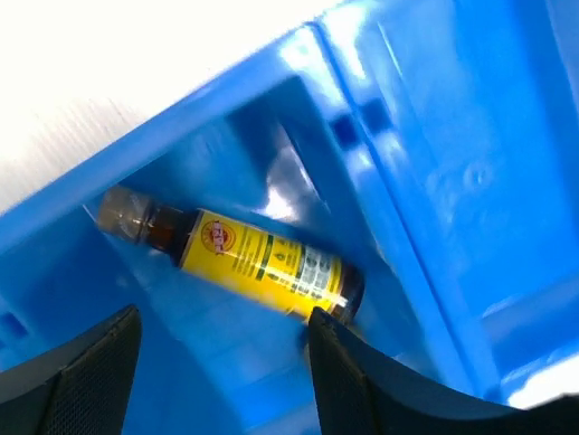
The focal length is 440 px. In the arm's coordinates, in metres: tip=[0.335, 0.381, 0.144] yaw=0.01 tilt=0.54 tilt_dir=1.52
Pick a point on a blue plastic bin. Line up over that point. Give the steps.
Blue plastic bin: pixel (373, 151)
Where the gripper would land: (223, 242)
Offset right in the image ~ 0.051 m
Offset up in the image ~ 0.053 m
Image right, in the arm's axes = (cos(yaw), sin(yaw)) = (cos(0.01), sin(0.01)) = (1.000, 0.010)
Image up, in the arm's axes = (-sin(yaw), cos(yaw)) = (-0.010, 1.000)
Move = offset right * image right + offset up * image up = 0.051 * (1.000, 0.010) + 0.053 * (-0.010, 1.000) = (0.050, 0.054) m
Target = tip + move = (0.335, 0.381) + (0.050, 0.054) = (0.385, 0.435) m
Distance to move = sqrt(0.050**2 + 0.054**2) = 0.074 m
Already lined up (within 0.02 m)? 0.074 >= 0.02, so no
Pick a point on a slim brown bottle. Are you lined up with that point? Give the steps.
Slim brown bottle: pixel (282, 274)
Where the gripper would land: (223, 242)
Offset right in the image ~ 0.031 m
Offset up in the image ~ -0.016 m
Image right, in the arm's axes = (cos(yaw), sin(yaw)) = (cos(0.01), sin(0.01)) = (1.000, 0.010)
Image up, in the arm's axes = (-sin(yaw), cos(yaw)) = (-0.010, 1.000)
Move = offset right * image right + offset up * image up = 0.031 * (1.000, 0.010) + (-0.016) * (-0.010, 1.000) = (0.031, -0.016) m
Target = tip + move = (0.335, 0.381) + (0.031, -0.016) = (0.366, 0.365) m
Distance to move = sqrt(0.031**2 + (-0.016)**2) = 0.035 m
Lined up (within 0.02 m)? 0.035 >= 0.02, so no
